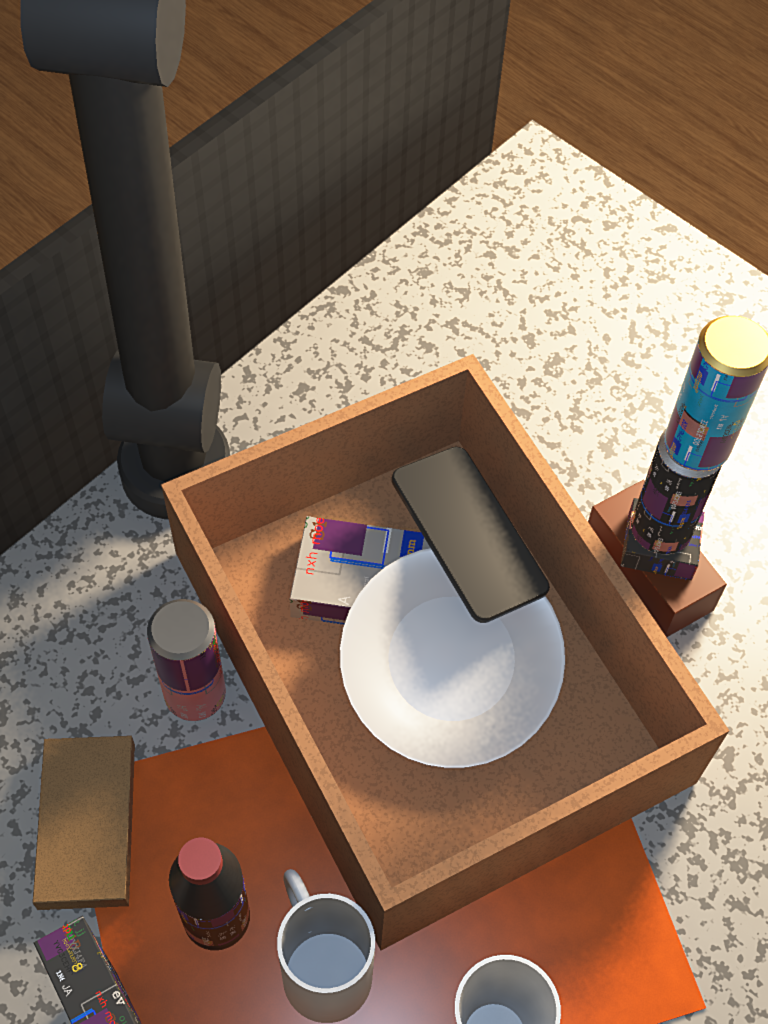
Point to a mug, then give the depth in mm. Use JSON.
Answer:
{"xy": [325, 953], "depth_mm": 1138}

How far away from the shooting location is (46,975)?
44.49 inches

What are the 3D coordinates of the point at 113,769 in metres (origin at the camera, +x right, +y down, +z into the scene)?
(-0.222, 0.211, 1.189)

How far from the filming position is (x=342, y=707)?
1242mm

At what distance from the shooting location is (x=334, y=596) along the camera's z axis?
4.116ft

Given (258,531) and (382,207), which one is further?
(382,207)

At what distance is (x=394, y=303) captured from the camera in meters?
1.468

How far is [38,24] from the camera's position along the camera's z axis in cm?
89.4

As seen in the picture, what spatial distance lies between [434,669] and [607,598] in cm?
15.8

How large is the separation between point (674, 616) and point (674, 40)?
1.831 meters

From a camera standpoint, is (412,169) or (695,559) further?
(412,169)

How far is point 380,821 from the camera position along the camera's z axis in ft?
3.914

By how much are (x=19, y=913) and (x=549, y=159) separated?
0.942m

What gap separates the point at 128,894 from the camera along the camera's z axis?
115.5 centimetres

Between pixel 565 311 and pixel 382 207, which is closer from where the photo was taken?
pixel 565 311

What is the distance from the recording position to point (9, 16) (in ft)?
9.015

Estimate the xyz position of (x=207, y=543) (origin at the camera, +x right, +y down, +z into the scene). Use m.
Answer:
(-0.144, 0.026, 1.186)

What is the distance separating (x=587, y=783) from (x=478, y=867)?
0.176m
